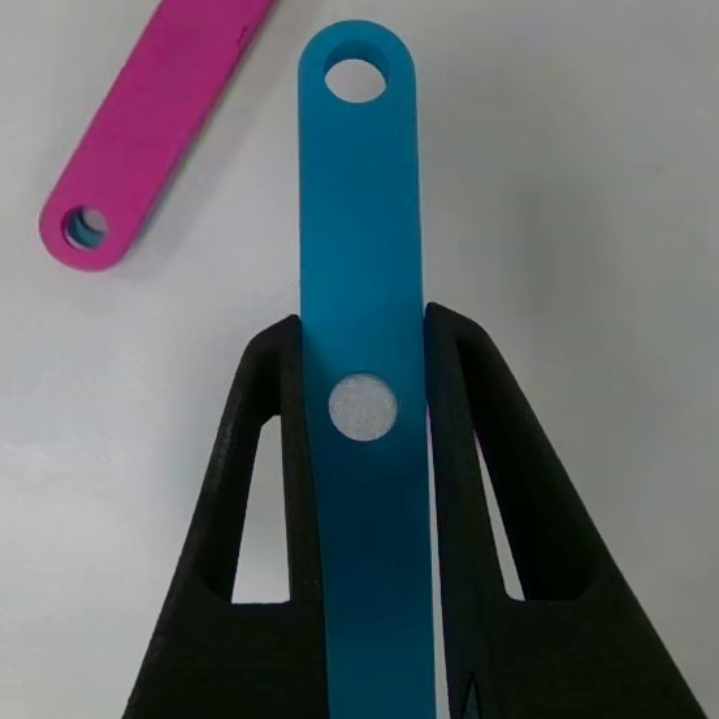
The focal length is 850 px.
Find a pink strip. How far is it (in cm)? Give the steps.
Location: (202, 18)
Edge pixels: (135, 46), (219, 95)
Apparent span = sqrt((219 - 135)^2 + (95 - 46)^2) = 97 px
Real span ≈ 2.0 cm
Depth = focal length * real span / apparent span = 850 * 2.0 / 97 = 17.5 cm
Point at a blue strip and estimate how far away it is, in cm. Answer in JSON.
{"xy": [358, 138], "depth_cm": 12.9}
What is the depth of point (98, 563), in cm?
19.8
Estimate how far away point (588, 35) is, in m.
0.199
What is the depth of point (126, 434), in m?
0.196
